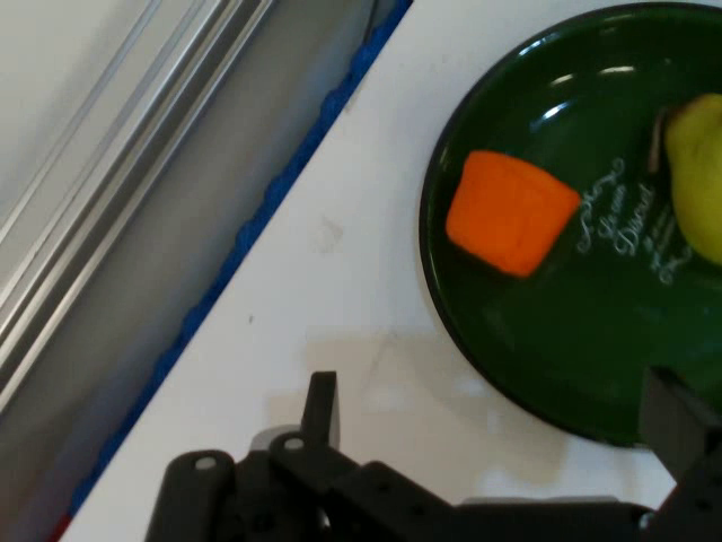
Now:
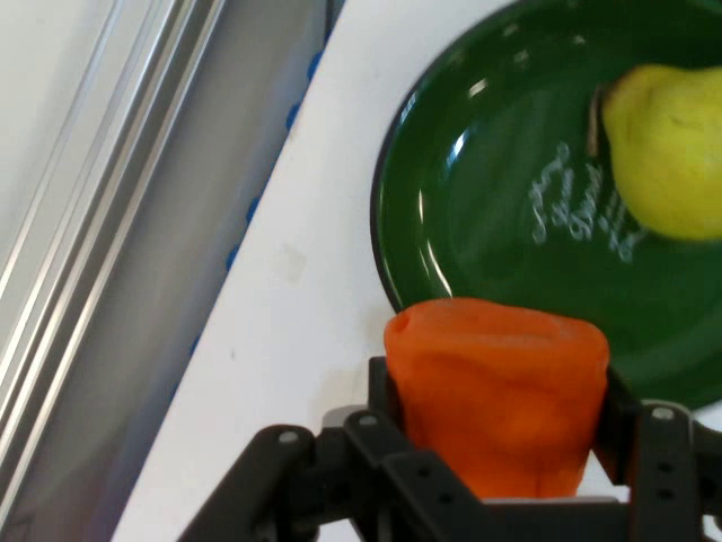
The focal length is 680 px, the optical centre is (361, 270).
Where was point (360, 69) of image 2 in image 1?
[426, 57]
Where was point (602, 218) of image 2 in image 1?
[648, 238]
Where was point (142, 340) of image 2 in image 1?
[135, 302]
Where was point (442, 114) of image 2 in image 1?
[505, 112]
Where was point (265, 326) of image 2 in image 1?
[289, 295]
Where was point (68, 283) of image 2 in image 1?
[87, 224]
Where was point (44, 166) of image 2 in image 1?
[83, 103]
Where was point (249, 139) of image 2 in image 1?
[276, 121]
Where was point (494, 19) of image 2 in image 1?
[574, 27]
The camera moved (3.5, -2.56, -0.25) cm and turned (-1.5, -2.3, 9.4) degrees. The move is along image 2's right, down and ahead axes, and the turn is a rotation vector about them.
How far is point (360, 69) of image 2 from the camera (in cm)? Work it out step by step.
In image 1: (426, 57)
Lens distortion: small
Without the rotation = (426, 57) rotated by (1.5, 2.3, -9.4) degrees = (417, 26)
Parallax in x = 417 − 360 = 57 px
Pixels from centre = 417 − 361 = 56 px
Depth = (focal length × move right − pixels from centre × move ahead) / parallax = (680 × 3.5 − 56 × (-0.25)) / 57 = (2380 − (-14)) / 57 = 2394 / 57 = 42.0 cm
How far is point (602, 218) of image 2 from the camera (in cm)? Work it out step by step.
In image 1: (648, 238)
Lens distortion: small
Without the rotation = (648, 238) rotated by (1.5, 2.3, -9.4) degrees = (671, 170)
Parallax in x = 671 − 602 = 69 px
Pixels from centre = 671 − 361 = 310 px
Depth = (focal length × move right − pixels from centre × move ahead) / parallax = (680 × 3.5 − 310 × (-0.25)) / 69 = (2380 − (-77.5)) / 69 = 2457.5 / 69 = 35.6 cm
